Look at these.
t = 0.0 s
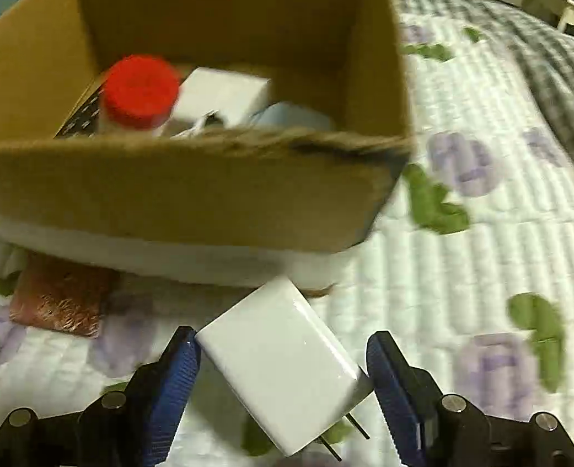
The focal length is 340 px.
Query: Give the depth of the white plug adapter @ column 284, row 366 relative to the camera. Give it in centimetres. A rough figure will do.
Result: 10
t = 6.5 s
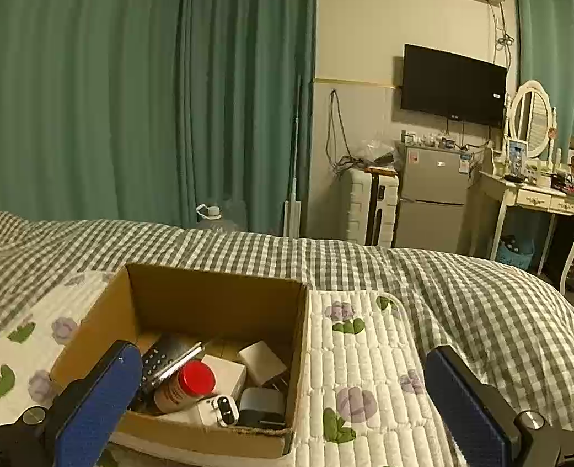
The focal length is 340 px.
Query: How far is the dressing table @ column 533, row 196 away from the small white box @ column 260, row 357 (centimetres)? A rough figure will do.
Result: 197
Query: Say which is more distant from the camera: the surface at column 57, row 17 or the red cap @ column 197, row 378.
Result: surface at column 57, row 17
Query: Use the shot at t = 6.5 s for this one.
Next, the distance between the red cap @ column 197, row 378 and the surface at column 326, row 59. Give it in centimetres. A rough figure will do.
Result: 217
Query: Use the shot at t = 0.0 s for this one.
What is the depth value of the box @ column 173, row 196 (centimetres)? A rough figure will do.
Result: 9
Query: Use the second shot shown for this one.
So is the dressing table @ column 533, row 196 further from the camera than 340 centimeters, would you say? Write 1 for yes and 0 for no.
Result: 0
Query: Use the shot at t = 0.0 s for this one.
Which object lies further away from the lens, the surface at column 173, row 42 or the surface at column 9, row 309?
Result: surface at column 173, row 42
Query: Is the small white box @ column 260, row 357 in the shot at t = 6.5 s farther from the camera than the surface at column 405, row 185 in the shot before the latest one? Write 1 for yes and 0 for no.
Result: 1
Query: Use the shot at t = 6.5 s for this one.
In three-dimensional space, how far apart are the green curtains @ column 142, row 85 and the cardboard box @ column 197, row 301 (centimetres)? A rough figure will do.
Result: 173
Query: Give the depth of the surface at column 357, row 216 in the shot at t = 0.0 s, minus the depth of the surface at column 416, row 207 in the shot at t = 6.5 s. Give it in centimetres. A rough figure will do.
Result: -174
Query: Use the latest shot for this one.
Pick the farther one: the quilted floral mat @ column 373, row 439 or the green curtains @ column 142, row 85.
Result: green curtains
